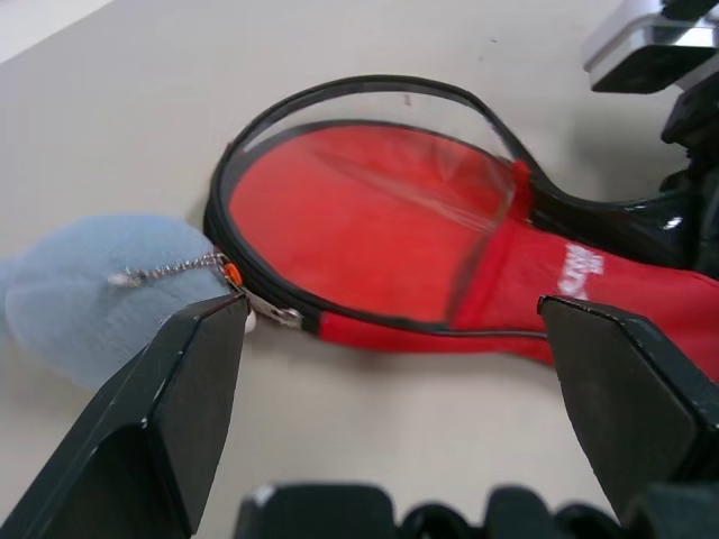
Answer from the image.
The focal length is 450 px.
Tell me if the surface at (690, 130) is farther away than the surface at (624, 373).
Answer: Yes
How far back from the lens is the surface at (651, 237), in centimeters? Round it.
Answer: Its depth is about 20cm.
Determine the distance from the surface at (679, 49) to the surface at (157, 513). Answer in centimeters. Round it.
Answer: Roughly 24cm in a straight line.
